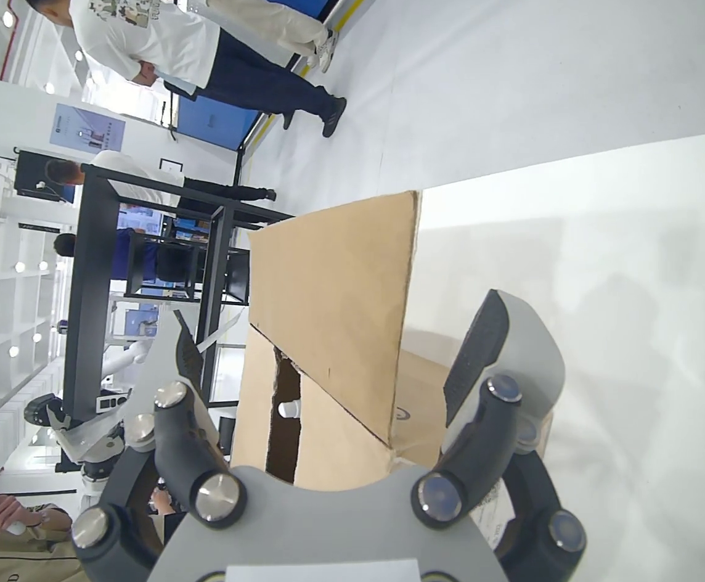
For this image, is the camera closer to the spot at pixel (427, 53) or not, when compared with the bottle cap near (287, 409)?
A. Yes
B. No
B.
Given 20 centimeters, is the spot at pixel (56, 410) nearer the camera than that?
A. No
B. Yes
A.
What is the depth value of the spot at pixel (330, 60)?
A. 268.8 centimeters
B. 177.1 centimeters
B.
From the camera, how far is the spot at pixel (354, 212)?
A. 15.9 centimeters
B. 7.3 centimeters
A.
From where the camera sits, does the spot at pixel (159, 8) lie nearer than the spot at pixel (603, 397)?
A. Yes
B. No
B.
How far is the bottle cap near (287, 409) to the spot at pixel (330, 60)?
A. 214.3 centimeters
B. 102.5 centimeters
A.
